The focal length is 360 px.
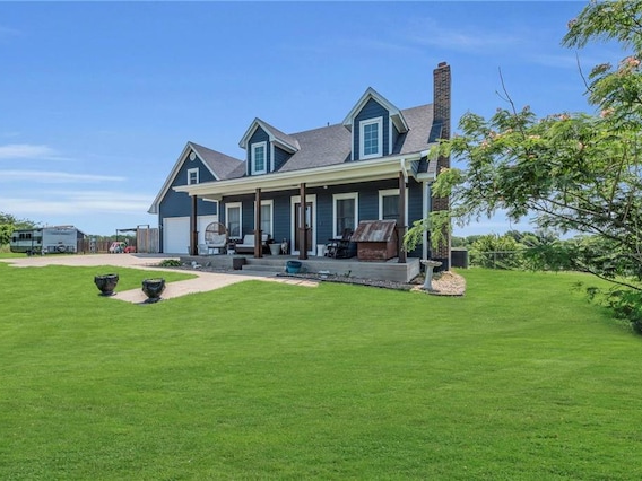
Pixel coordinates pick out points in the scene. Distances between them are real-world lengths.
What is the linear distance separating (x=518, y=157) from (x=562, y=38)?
4.83 feet

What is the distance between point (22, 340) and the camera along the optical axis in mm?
5987

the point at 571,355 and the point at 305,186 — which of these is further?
the point at 305,186

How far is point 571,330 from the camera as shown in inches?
267

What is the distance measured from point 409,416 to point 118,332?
5.64 m

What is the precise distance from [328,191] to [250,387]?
12355mm

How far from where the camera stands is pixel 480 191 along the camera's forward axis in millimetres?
5415

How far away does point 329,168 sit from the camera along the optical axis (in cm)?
1253

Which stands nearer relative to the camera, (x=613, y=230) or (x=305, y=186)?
(x=613, y=230)

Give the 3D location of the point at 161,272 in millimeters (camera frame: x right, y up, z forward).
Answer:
(-5778, -1155, 12882)

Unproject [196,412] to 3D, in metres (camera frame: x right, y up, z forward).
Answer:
(-1.13, -1.56, 3.24)

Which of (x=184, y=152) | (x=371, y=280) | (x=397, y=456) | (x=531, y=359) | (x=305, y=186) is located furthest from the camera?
(x=184, y=152)

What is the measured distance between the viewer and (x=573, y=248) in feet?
18.3

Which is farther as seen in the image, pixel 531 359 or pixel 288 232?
pixel 288 232

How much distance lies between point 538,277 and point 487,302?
5430 mm

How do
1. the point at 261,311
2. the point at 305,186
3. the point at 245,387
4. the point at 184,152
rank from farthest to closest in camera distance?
1. the point at 184,152
2. the point at 305,186
3. the point at 261,311
4. the point at 245,387

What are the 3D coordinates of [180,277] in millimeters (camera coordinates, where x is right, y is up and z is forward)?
(-4746, -1230, 12032)

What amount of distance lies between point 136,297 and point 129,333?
337 centimetres

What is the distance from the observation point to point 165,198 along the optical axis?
73.3 ft

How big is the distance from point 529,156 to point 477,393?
2.98 m

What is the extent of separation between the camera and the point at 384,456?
99.5 inches

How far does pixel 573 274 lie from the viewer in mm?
14380

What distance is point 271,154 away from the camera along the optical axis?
1709 cm
